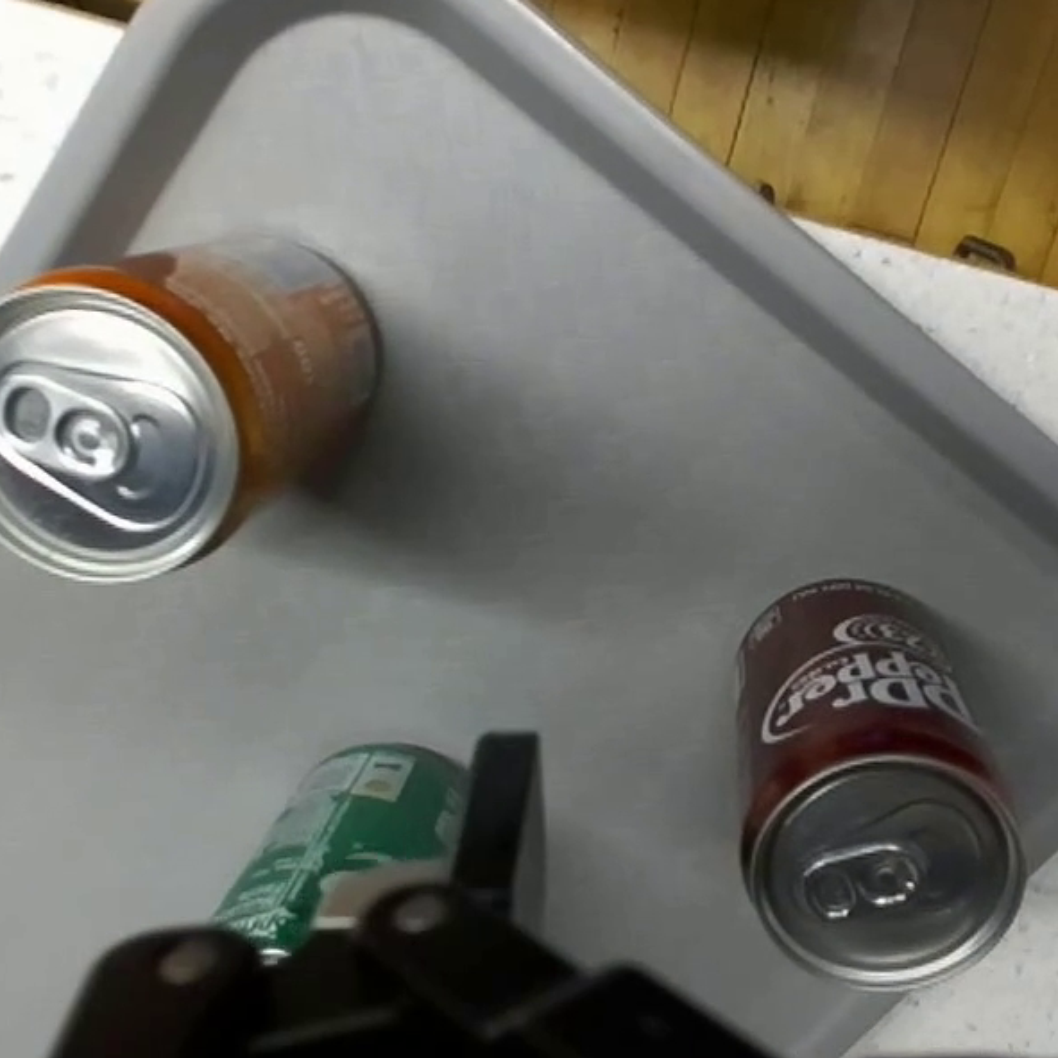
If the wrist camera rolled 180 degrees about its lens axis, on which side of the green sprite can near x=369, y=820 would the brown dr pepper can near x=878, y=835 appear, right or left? left
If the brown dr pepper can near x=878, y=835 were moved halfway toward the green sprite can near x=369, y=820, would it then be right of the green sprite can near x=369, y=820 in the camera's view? yes
